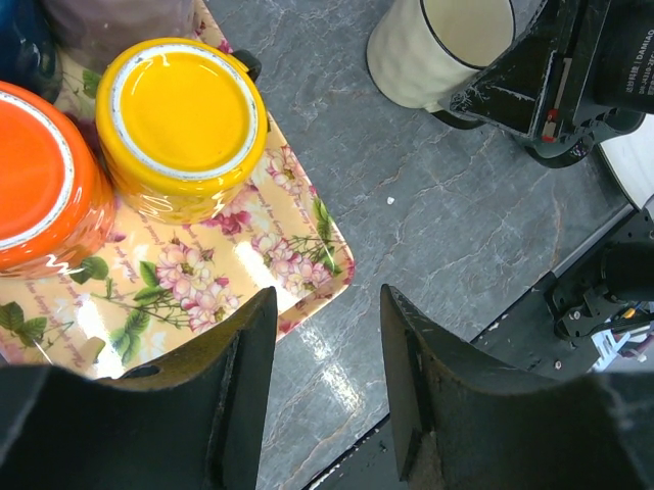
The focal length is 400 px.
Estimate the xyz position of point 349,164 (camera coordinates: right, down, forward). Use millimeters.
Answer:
(14, -68, 331)

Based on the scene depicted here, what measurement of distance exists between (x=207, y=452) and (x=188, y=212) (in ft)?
0.617

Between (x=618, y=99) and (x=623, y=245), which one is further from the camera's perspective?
(x=623, y=245)

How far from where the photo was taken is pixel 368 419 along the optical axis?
1.043 feet

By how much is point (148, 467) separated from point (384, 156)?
1.048 ft

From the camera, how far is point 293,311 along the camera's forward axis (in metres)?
0.293

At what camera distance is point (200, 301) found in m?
0.272

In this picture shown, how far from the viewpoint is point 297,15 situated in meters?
0.324

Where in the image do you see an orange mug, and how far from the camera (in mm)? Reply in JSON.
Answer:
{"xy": [40, 194], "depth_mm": 168}

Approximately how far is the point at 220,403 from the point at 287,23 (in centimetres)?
32.3

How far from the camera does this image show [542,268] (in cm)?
40.9

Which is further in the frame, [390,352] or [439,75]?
[439,75]

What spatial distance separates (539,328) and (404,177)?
0.207 meters

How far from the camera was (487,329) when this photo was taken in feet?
1.226

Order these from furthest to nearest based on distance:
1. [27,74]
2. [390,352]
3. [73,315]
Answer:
1. [73,315]
2. [27,74]
3. [390,352]

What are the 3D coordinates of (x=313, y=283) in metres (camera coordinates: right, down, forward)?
(-0.015, 0.028, 0.306)

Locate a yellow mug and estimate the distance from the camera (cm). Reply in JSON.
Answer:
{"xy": [182, 111], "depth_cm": 19.7}

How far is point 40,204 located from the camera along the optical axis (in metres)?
0.167

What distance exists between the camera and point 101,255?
0.250 m
